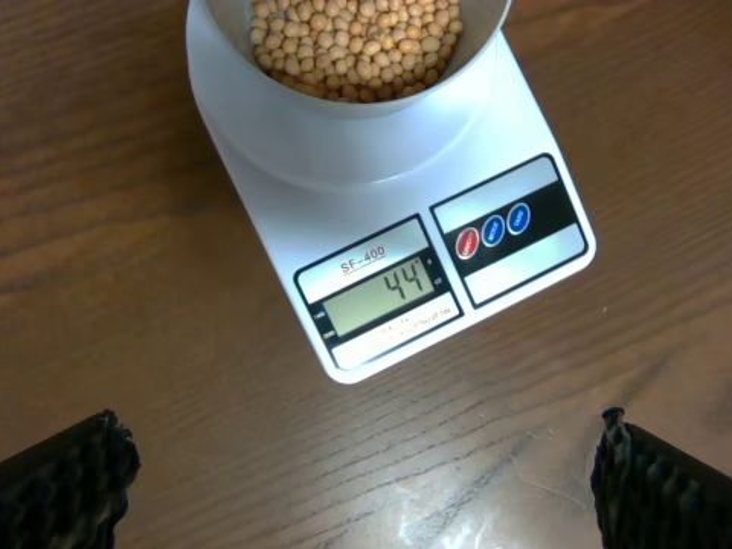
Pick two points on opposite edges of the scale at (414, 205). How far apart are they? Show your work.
Actual size ≈ 15.0 cm
Opposite edges: (245, 205), (521, 74)
Size in pixels = √((521 - 245)² + (205 - 74)²) = 306 px
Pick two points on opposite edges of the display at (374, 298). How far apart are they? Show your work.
Actual size ≈ 5.1 cm
Opposite edges: (331, 320), (425, 273)
Size in pixels = √((425 - 331)² + (320 - 273)²) = 105 px
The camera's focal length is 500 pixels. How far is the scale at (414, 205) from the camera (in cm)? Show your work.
Distance from the camera = focal length · actual size / size in pixels = 500 · 15.0 / 306 = 24.5 cm
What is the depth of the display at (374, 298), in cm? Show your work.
Distance from the camera = focal length · actual size / size in pixels = 500 · 5.1 / 105 = 24.3 cm
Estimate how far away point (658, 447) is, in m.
0.082
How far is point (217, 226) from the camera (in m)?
0.254
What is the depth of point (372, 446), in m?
0.254
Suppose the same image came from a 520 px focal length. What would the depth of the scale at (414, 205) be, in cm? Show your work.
Distance from the camera = focal length · actual size / size in pixels = 520 · 15.0 / 306 = 25.5 cm
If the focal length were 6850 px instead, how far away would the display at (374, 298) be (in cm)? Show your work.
Distance from the camera = focal length · actual size / size in pixels = 6850 · 5.1 / 105 = 332.7 cm
